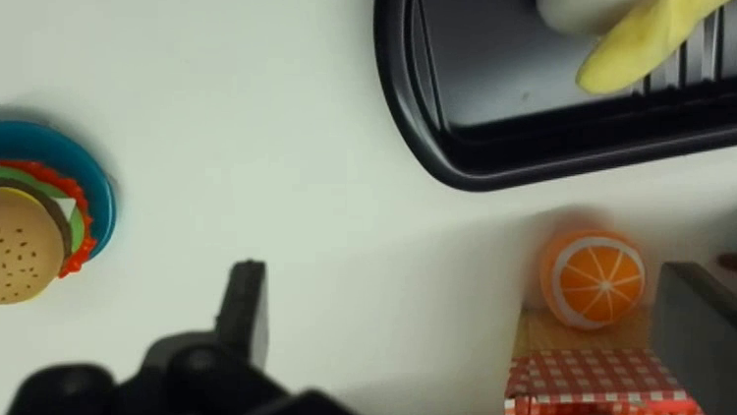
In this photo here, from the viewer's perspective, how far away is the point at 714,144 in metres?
0.380

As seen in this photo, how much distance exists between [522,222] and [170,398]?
0.341 metres

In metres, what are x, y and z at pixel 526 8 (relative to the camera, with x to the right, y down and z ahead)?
(0.078, -0.099, 0.364)

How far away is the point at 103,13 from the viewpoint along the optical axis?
1.192ft

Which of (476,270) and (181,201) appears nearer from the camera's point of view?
(181,201)

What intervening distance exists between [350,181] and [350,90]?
0.179ft

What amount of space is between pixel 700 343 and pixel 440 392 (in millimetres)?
362

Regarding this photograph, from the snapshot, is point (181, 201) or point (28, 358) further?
point (28, 358)

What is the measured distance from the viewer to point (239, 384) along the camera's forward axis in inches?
4.28

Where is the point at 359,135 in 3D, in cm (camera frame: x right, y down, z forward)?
(-0.6, -4.0, 39.9)

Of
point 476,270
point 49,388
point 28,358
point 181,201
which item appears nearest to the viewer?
point 49,388

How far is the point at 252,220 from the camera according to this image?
1.393 ft

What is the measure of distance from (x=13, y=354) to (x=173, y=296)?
0.414 ft

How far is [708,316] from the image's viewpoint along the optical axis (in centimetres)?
14.2

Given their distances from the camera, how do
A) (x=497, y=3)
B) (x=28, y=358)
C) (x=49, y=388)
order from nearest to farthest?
(x=49, y=388) → (x=497, y=3) → (x=28, y=358)

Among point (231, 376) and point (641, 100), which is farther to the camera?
point (641, 100)

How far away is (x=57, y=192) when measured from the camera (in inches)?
15.16

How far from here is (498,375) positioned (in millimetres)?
486

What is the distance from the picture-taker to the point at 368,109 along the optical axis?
0.392 m

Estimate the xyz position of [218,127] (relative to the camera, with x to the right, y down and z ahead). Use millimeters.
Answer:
(-84, -45, 396)

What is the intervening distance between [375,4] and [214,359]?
0.262 meters

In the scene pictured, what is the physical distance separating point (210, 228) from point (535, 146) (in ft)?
0.630

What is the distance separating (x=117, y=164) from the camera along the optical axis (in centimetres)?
40.5
